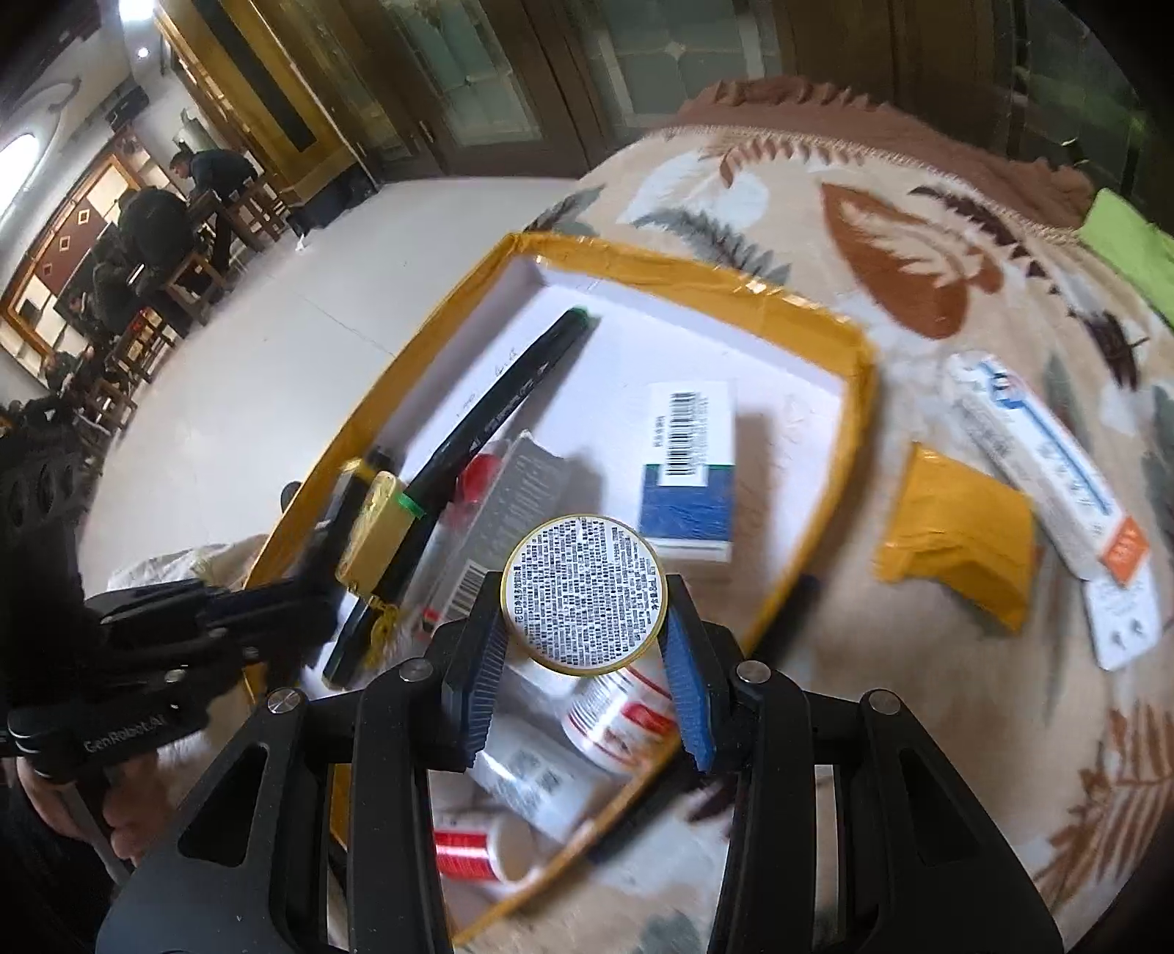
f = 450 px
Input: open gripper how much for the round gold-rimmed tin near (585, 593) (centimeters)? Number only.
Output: 4.1
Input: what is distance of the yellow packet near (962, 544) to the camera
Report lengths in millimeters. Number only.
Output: 121
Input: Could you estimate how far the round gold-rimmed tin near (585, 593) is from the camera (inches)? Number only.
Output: 4.3
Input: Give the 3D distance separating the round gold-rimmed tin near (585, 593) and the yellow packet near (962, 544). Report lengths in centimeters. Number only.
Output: 13.9
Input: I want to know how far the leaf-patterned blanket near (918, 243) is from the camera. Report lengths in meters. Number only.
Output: 0.180
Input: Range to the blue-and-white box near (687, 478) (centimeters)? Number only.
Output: 16.3
